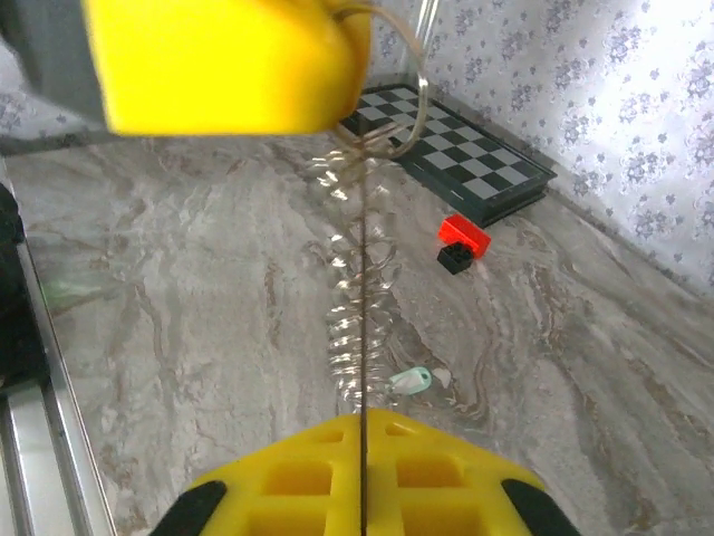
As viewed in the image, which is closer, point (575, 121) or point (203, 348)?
point (203, 348)

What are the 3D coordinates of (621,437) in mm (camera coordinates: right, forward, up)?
(253, 414, -162)

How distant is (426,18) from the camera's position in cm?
84.0

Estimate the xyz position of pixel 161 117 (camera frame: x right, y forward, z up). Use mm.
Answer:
(-31, 68, 24)

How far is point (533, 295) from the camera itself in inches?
21.18

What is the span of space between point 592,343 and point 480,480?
50.3 cm

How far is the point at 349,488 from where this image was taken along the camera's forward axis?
0.06 m

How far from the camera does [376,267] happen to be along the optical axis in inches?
20.51

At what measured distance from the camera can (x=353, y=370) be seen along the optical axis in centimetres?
41.4

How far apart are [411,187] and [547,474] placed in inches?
16.76

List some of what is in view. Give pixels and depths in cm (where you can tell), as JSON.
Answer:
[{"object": "keyring", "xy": [355, 302]}, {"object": "marbled tabletop", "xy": [167, 290], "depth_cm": 44.3}, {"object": "checkerboard", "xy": [469, 151], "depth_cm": 69.3}, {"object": "red-and-black block", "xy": [463, 240], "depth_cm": 55.3}, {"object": "key", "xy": [411, 381], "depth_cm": 41.3}]

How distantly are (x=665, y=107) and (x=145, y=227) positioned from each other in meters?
0.70

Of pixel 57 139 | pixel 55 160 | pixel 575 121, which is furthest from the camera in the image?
pixel 575 121

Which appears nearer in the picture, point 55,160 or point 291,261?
point 291,261

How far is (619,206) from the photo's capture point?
675mm

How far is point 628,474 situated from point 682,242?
1.282 ft

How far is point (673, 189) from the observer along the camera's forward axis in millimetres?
611

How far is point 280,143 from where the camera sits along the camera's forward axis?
0.69 m
